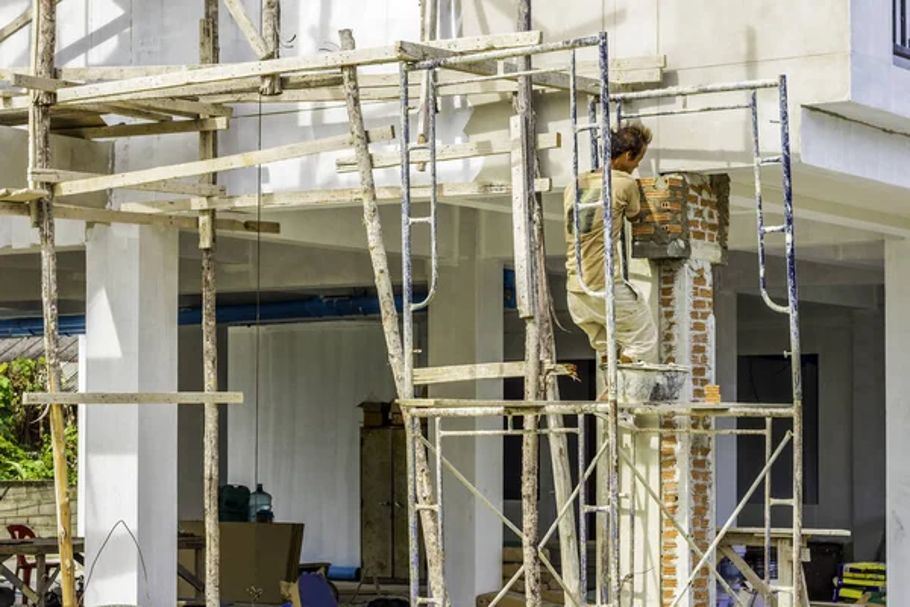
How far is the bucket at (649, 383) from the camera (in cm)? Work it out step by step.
Edges: (616, 382), (686, 384)
Physical span ~ 34.1 cm
Span in the image = sqrt((686 - 616)**2 + (384 - 382)**2) = 70 px
Focal length ~ 1710 px
Distance = focal length * physical span / span in the image = 1710 * 34.1 / 70 = 833.0 cm
